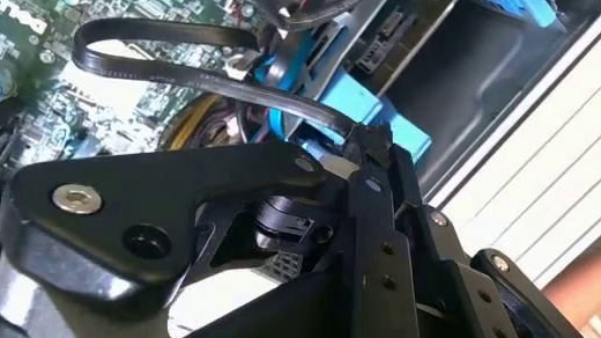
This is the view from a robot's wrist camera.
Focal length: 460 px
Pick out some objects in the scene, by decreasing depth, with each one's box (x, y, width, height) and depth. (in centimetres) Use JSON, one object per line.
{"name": "blue drive bracket", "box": [319, 71, 113, 90], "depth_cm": 18.8}
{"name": "black plastic part", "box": [0, 144, 326, 172], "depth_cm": 6.6}

